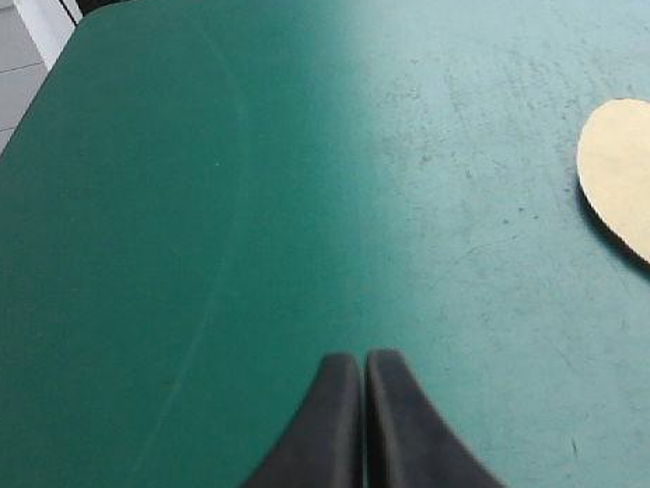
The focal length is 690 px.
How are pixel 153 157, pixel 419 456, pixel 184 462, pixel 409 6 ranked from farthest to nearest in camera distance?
1. pixel 409 6
2. pixel 153 157
3. pixel 184 462
4. pixel 419 456

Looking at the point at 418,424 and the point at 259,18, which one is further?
the point at 259,18

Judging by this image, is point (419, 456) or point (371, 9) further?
point (371, 9)

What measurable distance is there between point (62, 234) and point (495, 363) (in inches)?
11.47

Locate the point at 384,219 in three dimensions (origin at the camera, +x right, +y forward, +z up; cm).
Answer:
(3.5, 40.6, 1.4)

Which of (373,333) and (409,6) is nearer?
(373,333)

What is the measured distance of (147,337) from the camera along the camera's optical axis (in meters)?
0.38

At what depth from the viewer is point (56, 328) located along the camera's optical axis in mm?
395

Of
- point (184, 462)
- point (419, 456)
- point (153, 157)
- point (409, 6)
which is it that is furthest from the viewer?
point (409, 6)

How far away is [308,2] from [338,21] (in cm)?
5.9

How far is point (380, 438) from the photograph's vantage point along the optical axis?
89 millimetres

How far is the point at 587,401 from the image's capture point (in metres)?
0.29

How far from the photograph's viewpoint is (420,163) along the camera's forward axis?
438mm

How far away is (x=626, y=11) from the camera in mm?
526

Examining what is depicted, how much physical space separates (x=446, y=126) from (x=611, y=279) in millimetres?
167

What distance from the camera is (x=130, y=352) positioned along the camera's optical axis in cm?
37.0

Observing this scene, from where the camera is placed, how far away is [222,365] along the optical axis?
1.152 ft

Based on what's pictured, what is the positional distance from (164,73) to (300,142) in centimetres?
18.4

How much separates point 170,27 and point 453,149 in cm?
35.7

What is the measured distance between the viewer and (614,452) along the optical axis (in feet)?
0.91

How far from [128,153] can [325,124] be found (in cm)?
14.8

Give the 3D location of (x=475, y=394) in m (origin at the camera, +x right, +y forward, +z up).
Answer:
(0.067, 0.309, -0.067)

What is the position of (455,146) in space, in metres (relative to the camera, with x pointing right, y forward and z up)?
(0.085, 0.444, 0.063)
